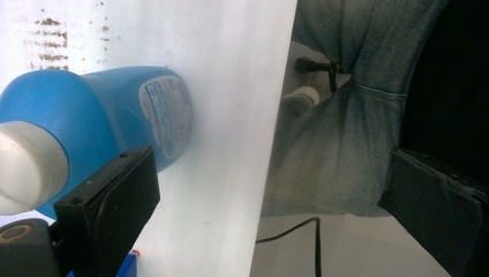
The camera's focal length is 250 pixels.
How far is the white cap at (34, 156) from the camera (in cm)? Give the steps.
True span ≈ 3.0 cm
Edge pixels: (34, 125), (34, 208)
Span in the image = 208 - 125 = 83 px
Distance = focal length · true span / span in the image = 250 · 3.0 / 83 = 9.0 cm
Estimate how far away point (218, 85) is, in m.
0.259
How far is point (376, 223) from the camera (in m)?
0.992
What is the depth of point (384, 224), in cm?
99.3
